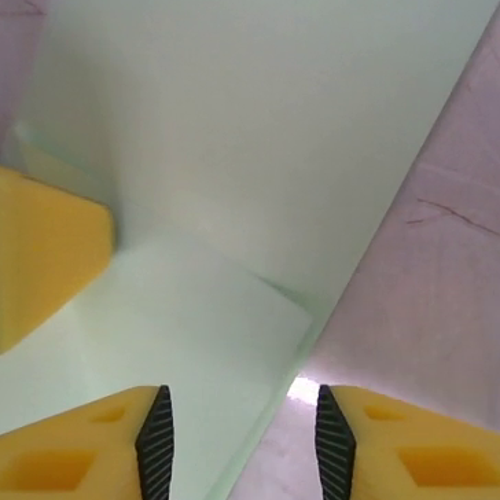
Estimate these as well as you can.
### image from the wrist: is it up or down to get on the paper near column 269, row 84
up

### What's the approach distance from the fingertips to the paper near column 269, row 84? (in cm) Digits only.
4.9

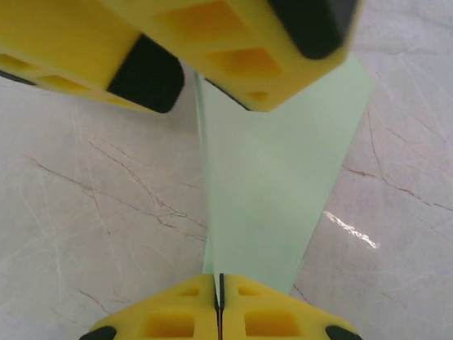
### What's the approach distance from the fingertips to the pale-green paper sheet near column 276, row 186? (in cm) Digits only.
4.9

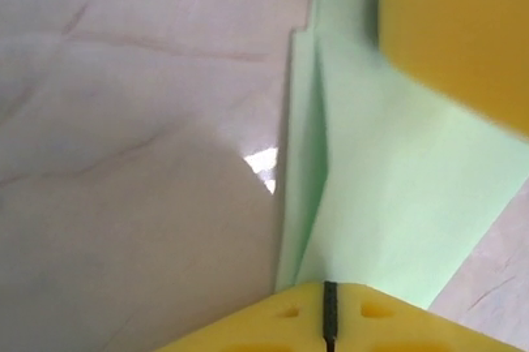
### What's the approach distance from the fingertips to the paper near column 399, row 183? (in cm) Digits only.
1.5

